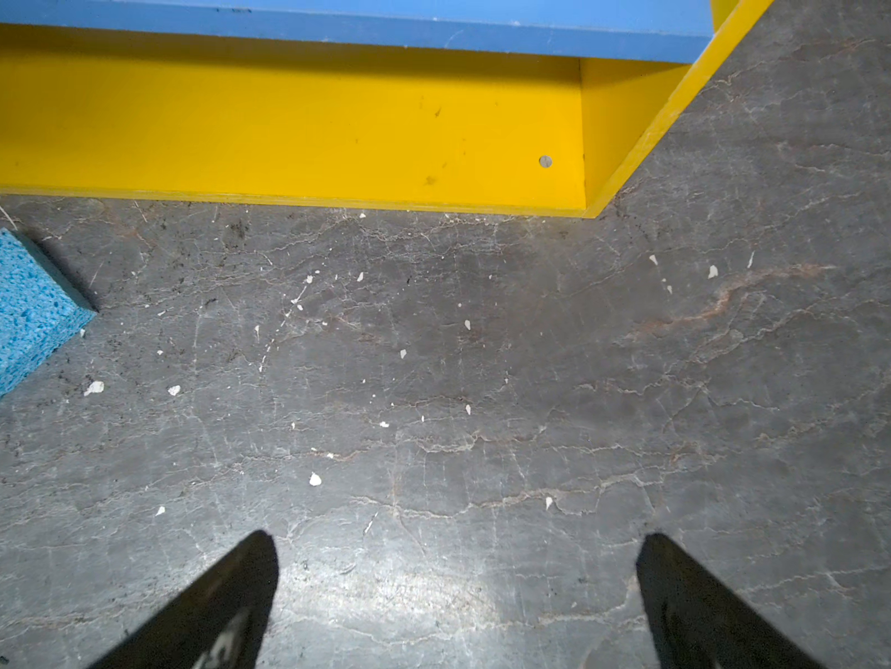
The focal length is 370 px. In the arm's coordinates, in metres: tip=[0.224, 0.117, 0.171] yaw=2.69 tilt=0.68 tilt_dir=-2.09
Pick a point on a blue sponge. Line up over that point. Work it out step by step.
Blue sponge: pixel (44, 310)
Going straight down, the gripper lands at: (454, 469)
Gap right in the image ≈ -0.266 m
Gap up in the image ≈ 0.092 m
Image right, in the arm's axes = (cos(yaw), sin(yaw)) = (cos(2.69), sin(2.69)) = (-0.900, 0.436)
Image up, in the arm's axes = (-sin(yaw), cos(yaw)) = (-0.436, -0.900)
Move = gap right * image right + gap up * image up = -0.266 * (-0.900, 0.436) + 0.092 * (-0.436, -0.900) = (0.199, -0.199) m
New position = tip + move = (0.224, 0.117) + (0.199, -0.199) = (0.423, -0.082) m
Length of the move = sqrt(0.199^2 + (-0.199)^2) = 0.281 m
Already lined up (within 0.02 m)? 0.281 >= 0.02, so no
